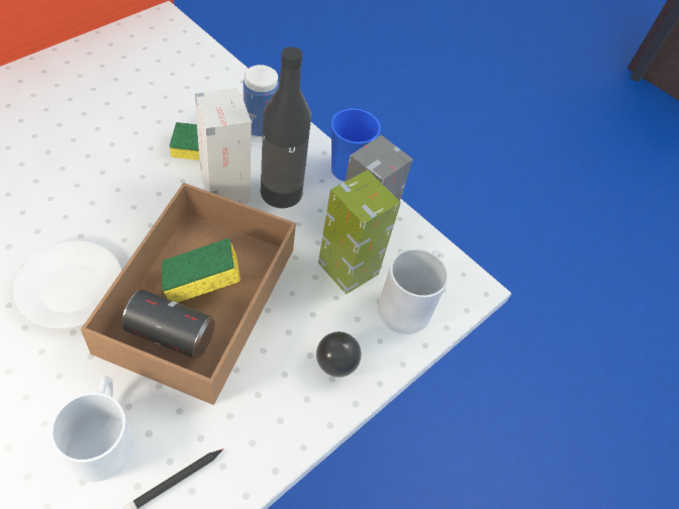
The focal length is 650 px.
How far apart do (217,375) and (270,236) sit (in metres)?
0.285

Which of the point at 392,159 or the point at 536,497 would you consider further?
the point at 536,497

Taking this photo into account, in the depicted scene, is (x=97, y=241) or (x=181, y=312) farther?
(x=97, y=241)

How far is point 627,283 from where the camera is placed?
2.241m

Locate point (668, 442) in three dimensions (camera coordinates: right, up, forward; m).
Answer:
(0.946, -0.543, 1.915)

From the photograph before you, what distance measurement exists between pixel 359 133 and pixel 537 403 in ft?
3.726

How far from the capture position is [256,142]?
1.230 metres

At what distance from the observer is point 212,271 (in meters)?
0.959

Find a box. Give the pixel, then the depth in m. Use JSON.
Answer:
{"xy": [224, 143], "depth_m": 1.007}

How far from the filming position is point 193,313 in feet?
3.041

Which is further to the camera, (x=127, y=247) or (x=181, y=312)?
(x=127, y=247)

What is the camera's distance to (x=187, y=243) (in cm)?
107.2

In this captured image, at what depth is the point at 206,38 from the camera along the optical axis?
4.572 ft

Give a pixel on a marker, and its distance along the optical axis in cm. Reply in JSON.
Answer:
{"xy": [173, 481], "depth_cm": 84.0}

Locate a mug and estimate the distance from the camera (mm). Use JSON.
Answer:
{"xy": [416, 280], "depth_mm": 1048}

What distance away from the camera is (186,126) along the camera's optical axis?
46.84 inches

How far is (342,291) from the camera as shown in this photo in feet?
3.473

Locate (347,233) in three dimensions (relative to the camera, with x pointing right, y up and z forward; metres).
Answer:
(0.011, 0.031, 0.957)

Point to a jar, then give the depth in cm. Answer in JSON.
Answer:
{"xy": [259, 93], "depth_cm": 115.2}

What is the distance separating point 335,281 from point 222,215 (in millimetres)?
219

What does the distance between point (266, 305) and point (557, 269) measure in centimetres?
148.4
